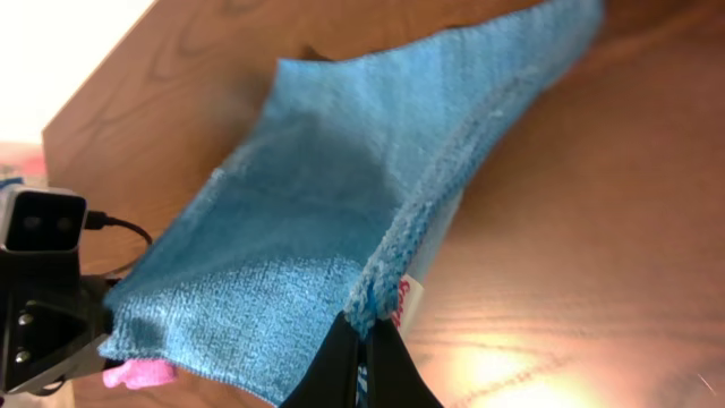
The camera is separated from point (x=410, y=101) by 0.307 m.
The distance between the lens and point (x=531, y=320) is 0.262 m.
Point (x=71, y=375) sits 0.225 m from the camera.
